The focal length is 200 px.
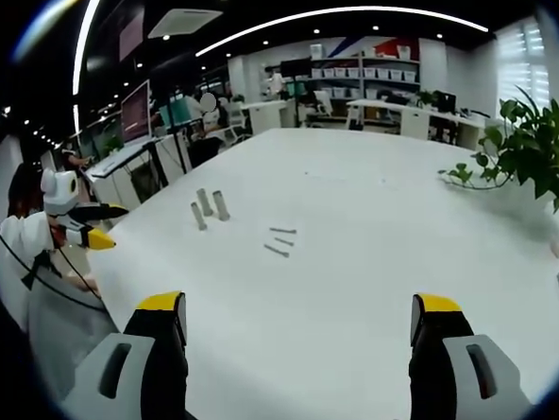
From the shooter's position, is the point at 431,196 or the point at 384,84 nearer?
the point at 431,196

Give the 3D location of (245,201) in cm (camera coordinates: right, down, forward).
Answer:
(-8.4, -2.0, 48.6)

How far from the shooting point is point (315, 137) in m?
0.91

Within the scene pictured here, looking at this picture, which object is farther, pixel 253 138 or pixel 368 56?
pixel 368 56

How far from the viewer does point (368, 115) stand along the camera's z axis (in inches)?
165.12

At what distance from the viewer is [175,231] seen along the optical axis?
1.387 feet

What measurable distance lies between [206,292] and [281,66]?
167.67 inches

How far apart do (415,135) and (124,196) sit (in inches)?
142.93

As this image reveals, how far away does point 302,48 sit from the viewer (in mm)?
4246

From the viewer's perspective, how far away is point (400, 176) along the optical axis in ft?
1.62

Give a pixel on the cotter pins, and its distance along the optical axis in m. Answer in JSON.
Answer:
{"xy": [282, 241], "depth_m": 0.352}

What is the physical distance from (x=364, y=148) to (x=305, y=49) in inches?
215.75

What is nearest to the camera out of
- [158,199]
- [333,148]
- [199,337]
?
[199,337]

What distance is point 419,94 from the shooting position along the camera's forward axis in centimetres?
215.7

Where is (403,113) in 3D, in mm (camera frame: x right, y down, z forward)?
(1652, -1292, 2093)

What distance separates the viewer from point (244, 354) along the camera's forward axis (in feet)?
0.63

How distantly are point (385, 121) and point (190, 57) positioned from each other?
4103mm

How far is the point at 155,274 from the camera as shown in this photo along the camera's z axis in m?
0.31
